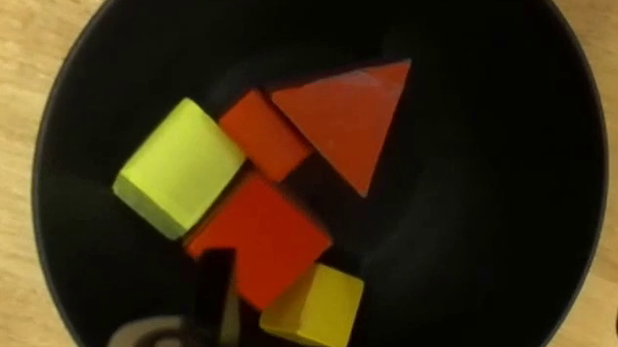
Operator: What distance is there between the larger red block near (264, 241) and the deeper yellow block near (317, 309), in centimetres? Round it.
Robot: 3 centimetres.
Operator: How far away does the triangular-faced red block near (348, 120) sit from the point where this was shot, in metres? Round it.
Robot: 0.23 metres.
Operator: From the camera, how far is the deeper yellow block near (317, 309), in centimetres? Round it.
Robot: 25 centimetres.
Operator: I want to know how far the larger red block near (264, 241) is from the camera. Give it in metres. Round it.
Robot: 0.24 metres.
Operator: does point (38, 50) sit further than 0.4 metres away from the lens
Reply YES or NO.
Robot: NO.
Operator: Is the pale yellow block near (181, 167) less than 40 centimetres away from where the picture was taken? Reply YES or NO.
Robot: YES.
